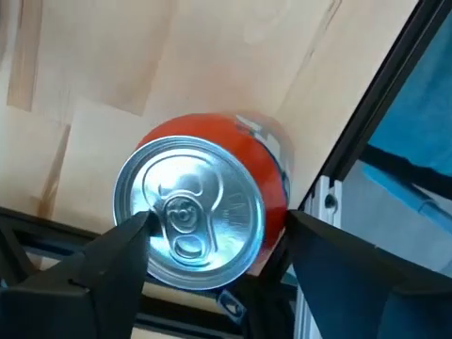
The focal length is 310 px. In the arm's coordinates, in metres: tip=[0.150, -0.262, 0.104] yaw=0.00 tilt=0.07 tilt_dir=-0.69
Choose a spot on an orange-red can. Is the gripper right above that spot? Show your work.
Orange-red can: pixel (201, 217)
Spot straight below the gripper: (221, 225)
Offset right in the image ≈ -0.008 m
Offset up in the image ≈ 0.007 m
Image right, in the arm's axes = (cos(yaw), sin(yaw)) = (cos(0.00), sin(0.00)) = (1.000, 0.000)
Image up, in the arm's axes = (-sin(yaw), cos(yaw)) = (0.000, 1.000)
Move = offset right × image right + offset up × image up = -0.008 × (1.000, 0.000) + 0.007 × (0.000, 1.000) = (-0.008, 0.007) m
New position = tip + move = (0.150, -0.262) + (-0.008, 0.007) = (0.142, -0.255) m
Distance to move = √((-0.008)² + 0.007²) = 0.011 m
Lined up (within 0.02 m)? 0.011 < 0.02, so yes
